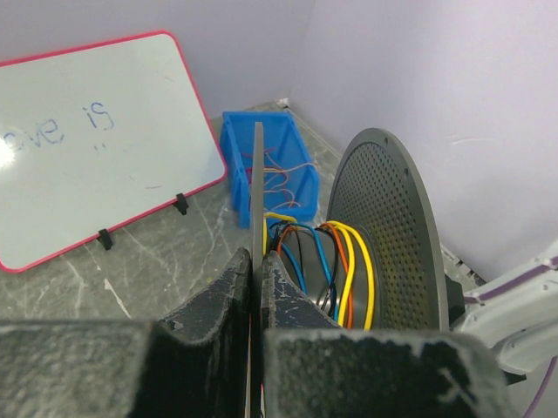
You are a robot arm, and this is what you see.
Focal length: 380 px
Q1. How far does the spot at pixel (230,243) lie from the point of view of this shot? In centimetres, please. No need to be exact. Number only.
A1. 72

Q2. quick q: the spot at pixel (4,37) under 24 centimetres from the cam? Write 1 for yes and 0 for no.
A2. 0

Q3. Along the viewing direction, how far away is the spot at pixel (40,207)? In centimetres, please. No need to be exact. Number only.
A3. 59

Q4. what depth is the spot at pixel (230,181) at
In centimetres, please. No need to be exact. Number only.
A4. 77

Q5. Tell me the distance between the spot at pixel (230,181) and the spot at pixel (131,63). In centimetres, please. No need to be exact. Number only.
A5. 28

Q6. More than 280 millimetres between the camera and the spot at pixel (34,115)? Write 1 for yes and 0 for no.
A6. 1

